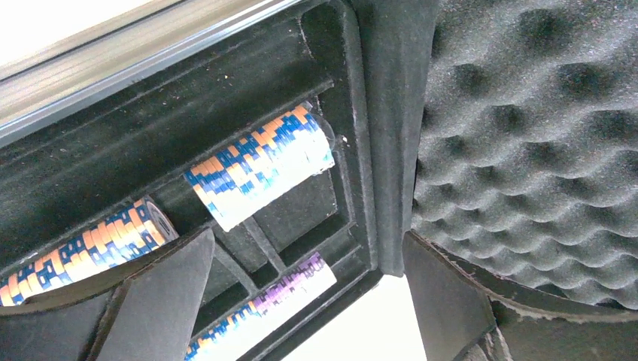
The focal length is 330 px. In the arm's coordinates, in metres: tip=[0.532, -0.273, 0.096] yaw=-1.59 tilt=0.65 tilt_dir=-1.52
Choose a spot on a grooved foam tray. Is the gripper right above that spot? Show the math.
Grooved foam tray: at (526, 193)
Where the gripper would land: (273, 196)
Gap right in the image ≈ 0.152 m
Gap up in the image ≈ -0.037 m
Image right, in the arm's axes = (cos(yaw), sin(yaw)) = (cos(-1.59), sin(-1.59)) = (-0.019, -1.000)
Image up, in the arm's axes = (-sin(yaw), cos(yaw)) = (1.000, -0.019)
Move = gap right · image right + gap up · image up = 0.152 · (-0.019, -1.000) + (-0.037) · (1.000, -0.019) = (-0.040, -0.151) m
Target = tip + move = (0.532, -0.273) + (-0.040, -0.151) = (0.492, -0.424) m
Distance to move = √((-0.040)² + (-0.151)²) = 0.156 m
Lined up (within 0.02 m)? 0.156 ≥ 0.02, so no
